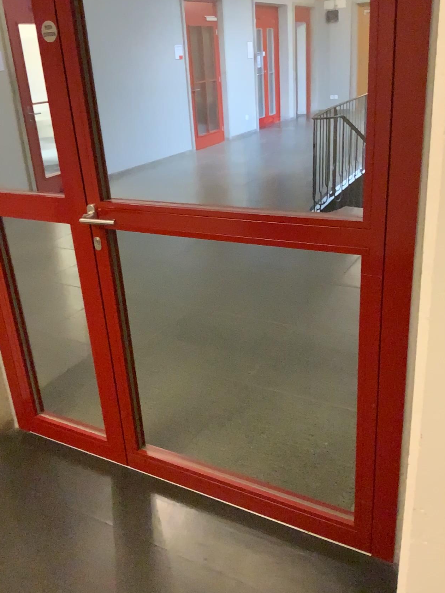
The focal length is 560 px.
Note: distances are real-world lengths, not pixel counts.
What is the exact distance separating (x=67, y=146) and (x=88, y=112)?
0.13 metres

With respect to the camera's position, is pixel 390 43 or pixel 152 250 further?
pixel 152 250

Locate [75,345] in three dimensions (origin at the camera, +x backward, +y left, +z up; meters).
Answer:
(-3.08, 0.80, -0.27)

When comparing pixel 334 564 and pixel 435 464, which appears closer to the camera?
pixel 435 464

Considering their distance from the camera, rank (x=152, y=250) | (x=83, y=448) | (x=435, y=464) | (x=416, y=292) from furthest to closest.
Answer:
(x=152, y=250) > (x=83, y=448) > (x=435, y=464) > (x=416, y=292)

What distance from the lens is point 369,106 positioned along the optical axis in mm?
1310

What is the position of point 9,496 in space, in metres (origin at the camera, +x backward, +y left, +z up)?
(-2.16, 0.81, -0.76)

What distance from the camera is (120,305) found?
2.02m

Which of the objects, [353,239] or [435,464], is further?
[353,239]

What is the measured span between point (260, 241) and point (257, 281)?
2.43 metres

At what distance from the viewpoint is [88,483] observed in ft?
7.23

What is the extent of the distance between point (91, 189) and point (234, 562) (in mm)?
1293

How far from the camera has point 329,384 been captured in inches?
108

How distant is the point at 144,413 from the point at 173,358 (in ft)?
1.68

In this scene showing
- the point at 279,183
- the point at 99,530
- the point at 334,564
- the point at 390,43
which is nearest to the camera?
the point at 390,43

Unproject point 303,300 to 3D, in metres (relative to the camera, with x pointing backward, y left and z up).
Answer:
(-3.68, -0.53, -0.02)

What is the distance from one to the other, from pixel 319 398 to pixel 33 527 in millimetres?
1339

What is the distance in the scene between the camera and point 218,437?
2.44 m

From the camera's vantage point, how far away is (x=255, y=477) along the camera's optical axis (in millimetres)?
2174

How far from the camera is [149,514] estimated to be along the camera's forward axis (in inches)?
79.8

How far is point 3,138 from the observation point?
2134 millimetres

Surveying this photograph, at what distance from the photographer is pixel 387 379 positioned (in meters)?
1.56

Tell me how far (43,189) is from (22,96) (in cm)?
42
